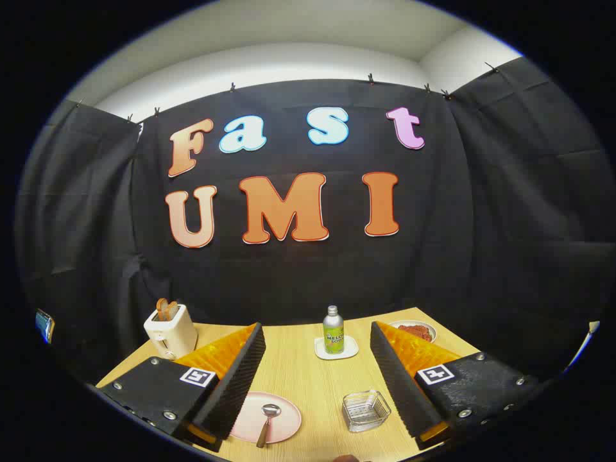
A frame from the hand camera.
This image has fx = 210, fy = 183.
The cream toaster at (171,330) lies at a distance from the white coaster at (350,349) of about 54 cm.
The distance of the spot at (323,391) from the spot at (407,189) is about 90 cm.
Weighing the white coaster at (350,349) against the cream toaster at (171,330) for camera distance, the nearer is the cream toaster.
